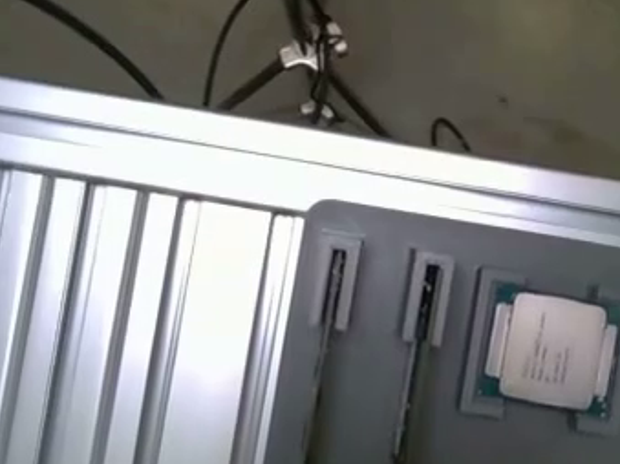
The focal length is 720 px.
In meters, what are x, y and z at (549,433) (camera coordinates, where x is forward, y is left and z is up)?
(0.287, -0.098, -0.082)

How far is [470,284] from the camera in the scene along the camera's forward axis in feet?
0.945

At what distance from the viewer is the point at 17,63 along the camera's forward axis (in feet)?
3.857

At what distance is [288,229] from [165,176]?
55mm

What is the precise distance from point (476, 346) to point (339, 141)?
101 millimetres

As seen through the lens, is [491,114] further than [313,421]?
Yes

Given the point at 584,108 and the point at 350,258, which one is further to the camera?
the point at 584,108

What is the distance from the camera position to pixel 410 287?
271 mm

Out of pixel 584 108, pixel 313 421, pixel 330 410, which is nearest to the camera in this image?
pixel 313 421

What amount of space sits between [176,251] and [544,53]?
0.994 meters

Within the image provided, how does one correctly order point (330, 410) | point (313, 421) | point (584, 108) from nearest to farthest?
point (313, 421), point (330, 410), point (584, 108)

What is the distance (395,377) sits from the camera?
29.0 centimetres

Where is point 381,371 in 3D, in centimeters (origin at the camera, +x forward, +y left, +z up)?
(29.1, -2.9, -5.7)

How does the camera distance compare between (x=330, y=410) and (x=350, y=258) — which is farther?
(x=330, y=410)

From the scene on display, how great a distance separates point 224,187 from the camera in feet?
0.997

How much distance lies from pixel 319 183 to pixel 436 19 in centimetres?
93.1

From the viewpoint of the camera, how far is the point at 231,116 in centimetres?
30.6

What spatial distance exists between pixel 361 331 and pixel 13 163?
0.159 meters

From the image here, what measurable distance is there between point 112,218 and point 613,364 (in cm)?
21.2

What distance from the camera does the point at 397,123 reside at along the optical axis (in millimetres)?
1143

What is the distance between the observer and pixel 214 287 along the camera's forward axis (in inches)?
11.98

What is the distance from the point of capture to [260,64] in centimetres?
115.1

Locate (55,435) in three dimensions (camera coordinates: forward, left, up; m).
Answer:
(0.304, 0.104, -0.084)
